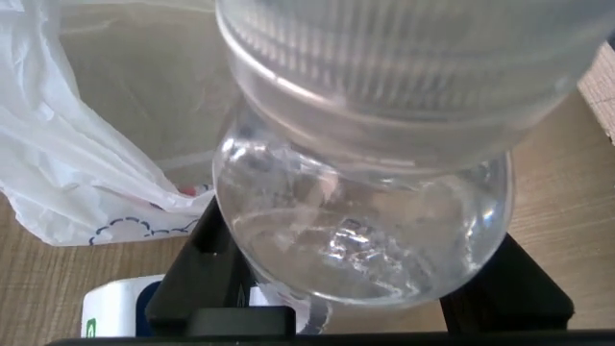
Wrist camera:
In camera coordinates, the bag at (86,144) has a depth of 165mm.
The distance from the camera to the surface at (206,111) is 312mm.
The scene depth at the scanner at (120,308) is 163mm.
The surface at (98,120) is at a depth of 166mm.
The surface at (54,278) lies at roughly 190mm from the camera.
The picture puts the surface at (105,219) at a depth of 198mm.
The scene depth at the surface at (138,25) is 278mm.
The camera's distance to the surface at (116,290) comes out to 168mm.
